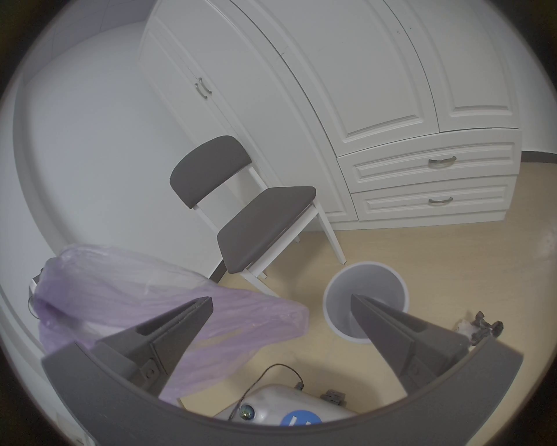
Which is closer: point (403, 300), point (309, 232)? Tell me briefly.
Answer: point (403, 300)
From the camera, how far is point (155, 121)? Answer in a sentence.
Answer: It's 74.6 cm away.
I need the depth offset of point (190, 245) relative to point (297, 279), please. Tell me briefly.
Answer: 24.7 cm farther.
